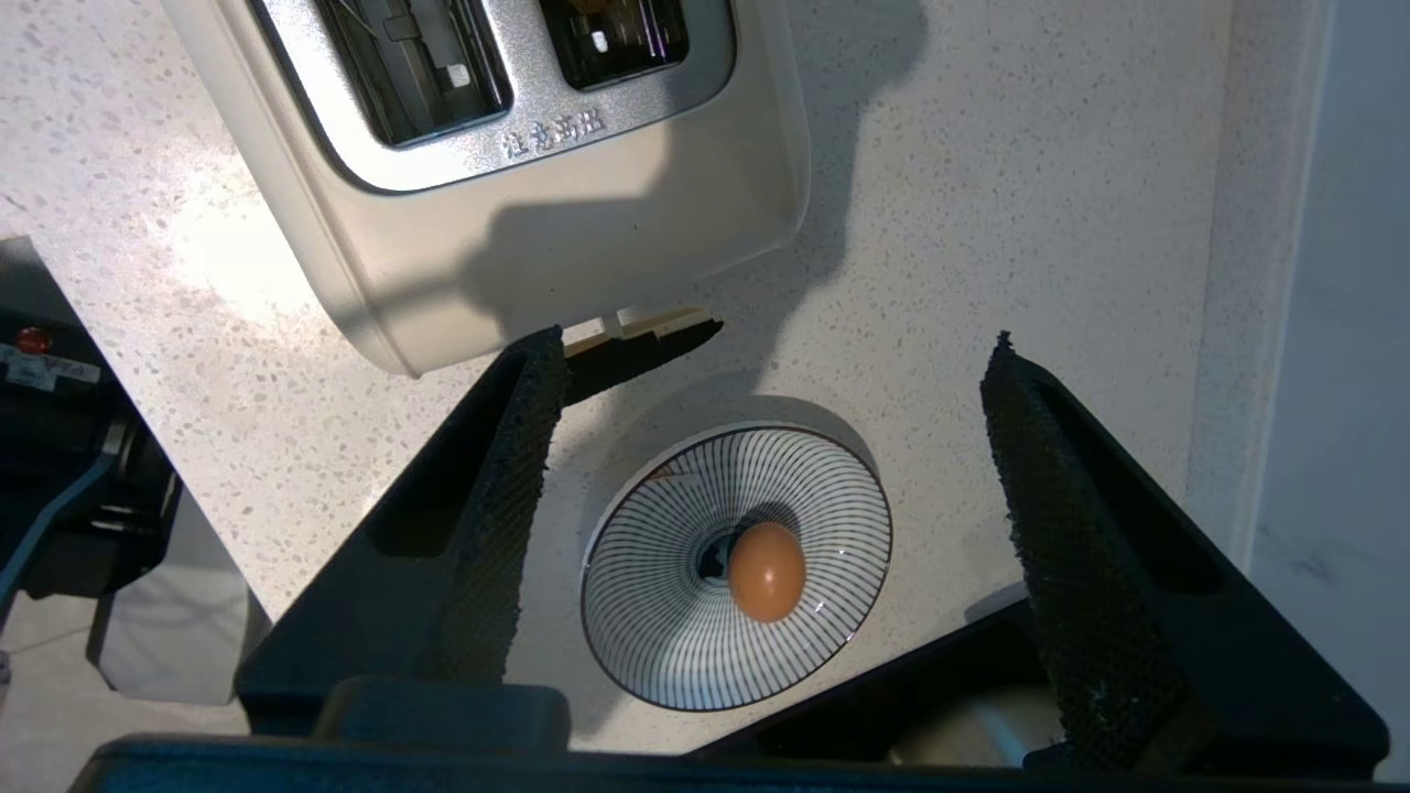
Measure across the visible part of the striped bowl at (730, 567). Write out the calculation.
True size ≈ 17.8 cm
Edges: (609, 674), (857, 457)
Size in pixels = sqrt((857 - 609)^2 + (674 - 457)^2) = 330 px
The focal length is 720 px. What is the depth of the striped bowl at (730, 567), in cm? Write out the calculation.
Distance from the camera = focal length * true size / size in pixels = 720 * 17.8 / 330 = 38.8 cm
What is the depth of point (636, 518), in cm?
37.4
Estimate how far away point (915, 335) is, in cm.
41.5
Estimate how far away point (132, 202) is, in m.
0.266
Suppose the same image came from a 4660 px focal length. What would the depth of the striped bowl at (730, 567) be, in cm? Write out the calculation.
Distance from the camera = focal length * true size / size in pixels = 4660 * 17.8 / 330 = 251.4 cm
